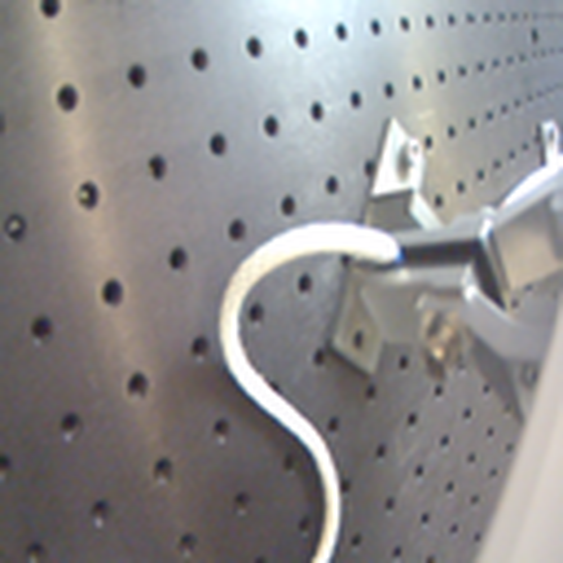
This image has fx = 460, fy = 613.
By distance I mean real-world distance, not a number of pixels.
Question: Straight-line distance, point (437, 279) to point (450, 472)?
Answer: 16.8 cm.

Question: Straight-line distance, point (442, 125) to point (274, 204)?
Answer: 11.7 cm.

Question: Straight-line distance, point (257, 455) to point (68, 182)?
Answer: 9.8 cm.

Question: distance camera point (450, 472)
Answer: 24.5 cm.

Question: Is point (442, 125) nearer to the camera than point (310, 327), or the other way round?
Answer: Point (310, 327).

